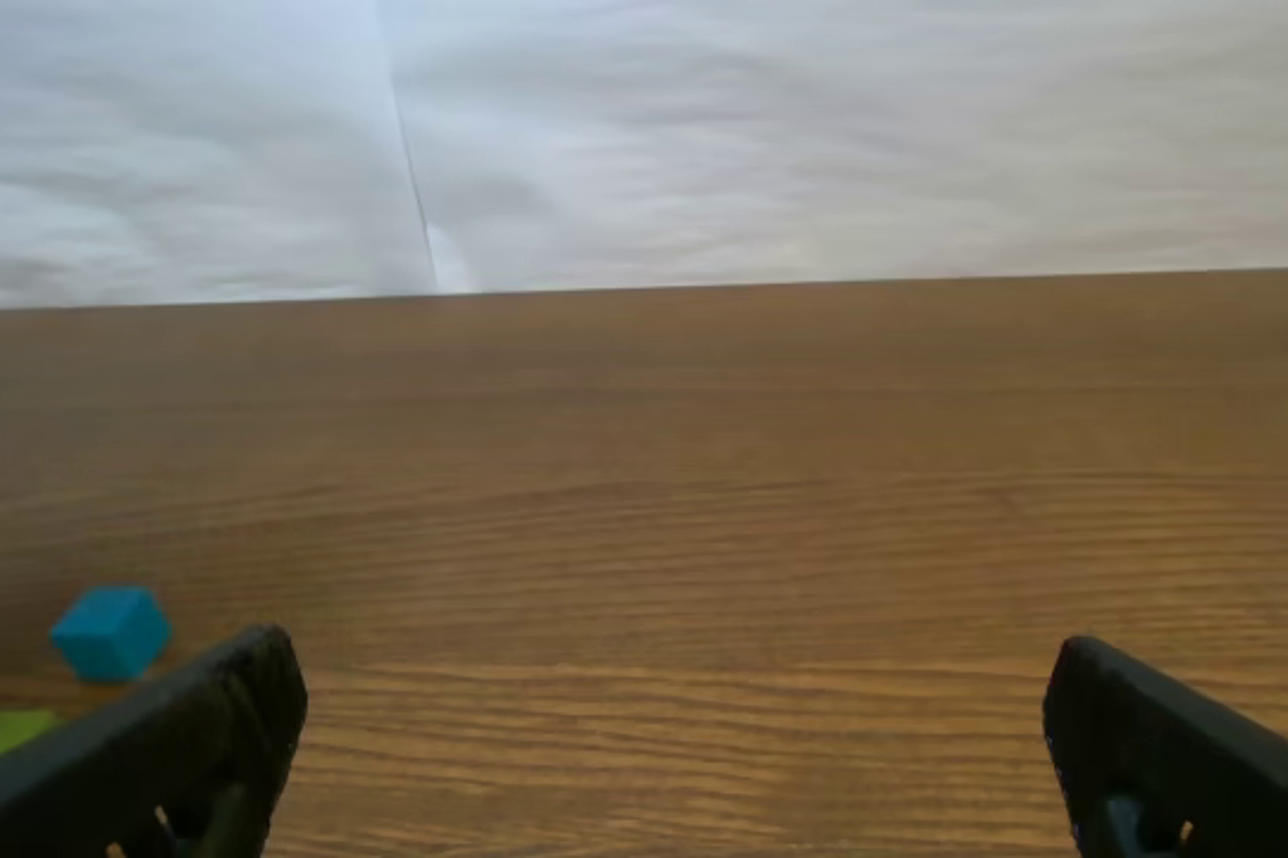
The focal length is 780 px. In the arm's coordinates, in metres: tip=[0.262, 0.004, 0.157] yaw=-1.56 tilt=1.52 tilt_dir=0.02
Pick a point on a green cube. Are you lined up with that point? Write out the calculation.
Green cube: at (1, 730)
Spot straight below the gripper: below the image
Error right in the image ≈ -0.240 m
Error up in the image ≈ 0.103 m
Image right, in the arm's axes = (cos(yaw), sin(yaw)) = (cos(-1.56), sin(-1.56)) = (0.011, -1.000)
Image up, in the arm's axes = (-sin(yaw), cos(yaw)) = (1.000, 0.011)
Move = error right × image right + error up × image up = -0.240 × (0.011, -1.000) + 0.103 × (1.000, 0.011) = (0.100, 0.241) m
Goal = tip + move = (0.262, 0.004) + (0.100, 0.241) = (0.362, 0.245) m
Distance to move = √(0.100² + 0.241²) = 0.261 m
Lined up (within 0.02 m)? 0.261 ≥ 0.02, so no
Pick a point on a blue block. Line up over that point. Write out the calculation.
Blue block: at (113, 628)
Spot straight below the gripper: below the image
Error right in the image ≈ -0.234 m
Error up in the image ≈ 0.154 m
Image right, in the arm's axes = (cos(yaw), sin(yaw)) = (cos(-1.56), sin(-1.56)) = (0.011, -1.000)
Image up, in the arm's axes = (-sin(yaw), cos(yaw)) = (1.000, 0.011)
Move = error right × image right + error up × image up = -0.234 × (0.011, -1.000) + 0.154 × (1.000, 0.011) = (0.151, 0.236) m
Goal = tip + move = (0.262, 0.004) + (0.151, 0.236) = (0.413, 0.240) m
Distance to move = √(0.151² + 0.236²) = 0.280 m
Lined up to begin with (within 0.02 m)? 0.280 ≥ 0.02, so no
